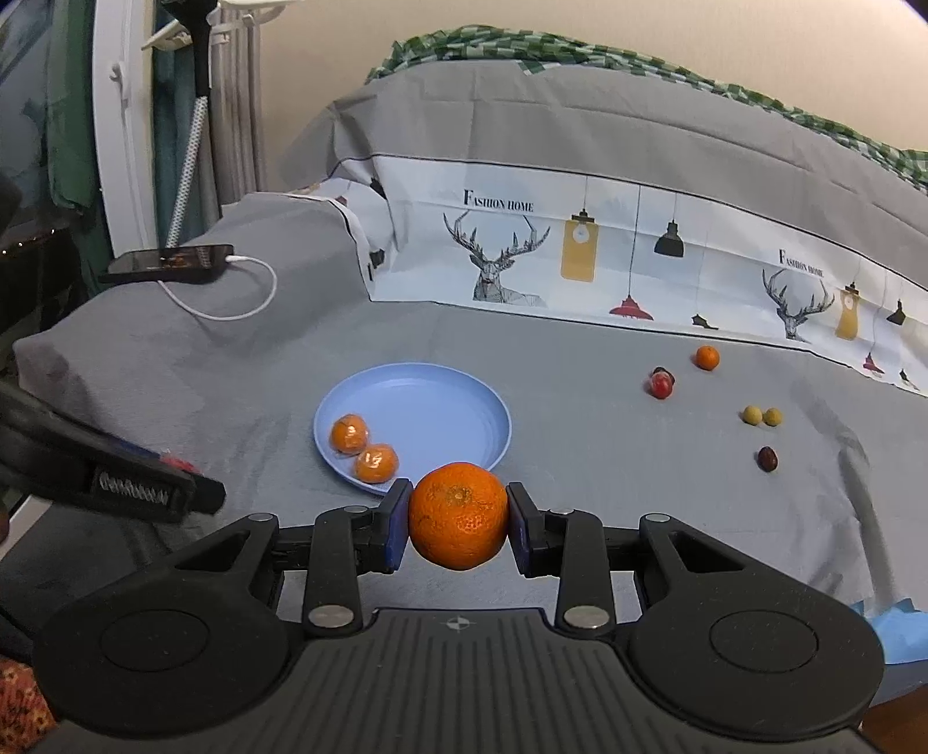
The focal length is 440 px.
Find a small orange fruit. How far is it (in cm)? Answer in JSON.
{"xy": [349, 433], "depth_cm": 40.7}
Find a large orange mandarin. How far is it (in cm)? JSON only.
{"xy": [459, 508], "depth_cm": 12.2}
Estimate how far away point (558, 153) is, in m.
0.690
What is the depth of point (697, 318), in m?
0.711
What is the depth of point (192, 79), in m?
0.616
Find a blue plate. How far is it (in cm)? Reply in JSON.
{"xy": [436, 414], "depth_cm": 47.8}
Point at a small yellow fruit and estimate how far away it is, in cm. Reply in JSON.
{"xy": [752, 414], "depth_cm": 49.0}
